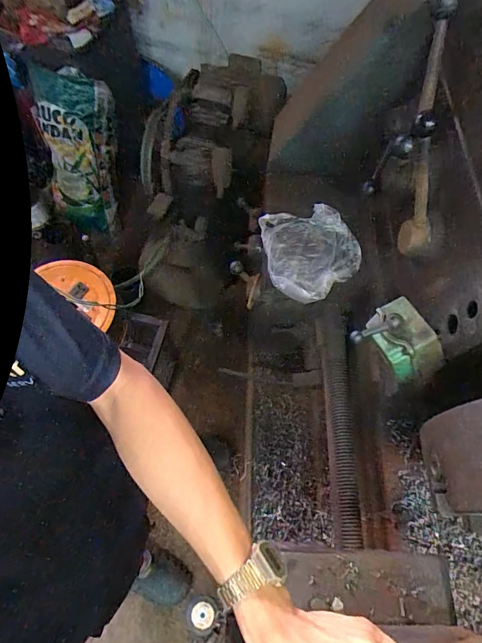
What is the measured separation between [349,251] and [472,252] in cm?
31.7

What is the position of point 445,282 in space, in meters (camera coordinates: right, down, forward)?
(0.317, -0.060, 0.611)

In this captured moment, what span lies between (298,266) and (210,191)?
0.397m

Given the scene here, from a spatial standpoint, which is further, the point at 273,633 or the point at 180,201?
the point at 180,201

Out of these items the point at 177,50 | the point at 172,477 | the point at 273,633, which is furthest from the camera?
the point at 177,50

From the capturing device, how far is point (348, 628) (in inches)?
12.03

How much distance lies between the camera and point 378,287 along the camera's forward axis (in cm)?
73.7

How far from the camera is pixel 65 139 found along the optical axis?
1.426 m

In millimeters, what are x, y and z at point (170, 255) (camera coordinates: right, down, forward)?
(-230, -214, 1280)

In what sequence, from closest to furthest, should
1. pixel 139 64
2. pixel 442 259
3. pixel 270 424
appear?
pixel 442 259
pixel 270 424
pixel 139 64

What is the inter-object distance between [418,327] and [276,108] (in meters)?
0.986

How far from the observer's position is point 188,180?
3.562 ft

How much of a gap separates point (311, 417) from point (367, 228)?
530mm

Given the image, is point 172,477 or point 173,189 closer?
point 172,477

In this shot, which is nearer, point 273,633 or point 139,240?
point 273,633

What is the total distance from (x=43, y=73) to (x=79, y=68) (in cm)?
12.0

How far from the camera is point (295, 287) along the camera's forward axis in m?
0.807

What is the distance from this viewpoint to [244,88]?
1.257 meters

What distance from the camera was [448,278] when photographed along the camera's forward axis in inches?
23.85

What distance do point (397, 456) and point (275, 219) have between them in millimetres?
551

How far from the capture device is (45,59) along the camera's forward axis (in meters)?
1.345

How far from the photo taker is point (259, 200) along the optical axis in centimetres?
95.4

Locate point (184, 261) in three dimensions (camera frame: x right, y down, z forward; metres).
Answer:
(-0.181, -0.194, 1.264)
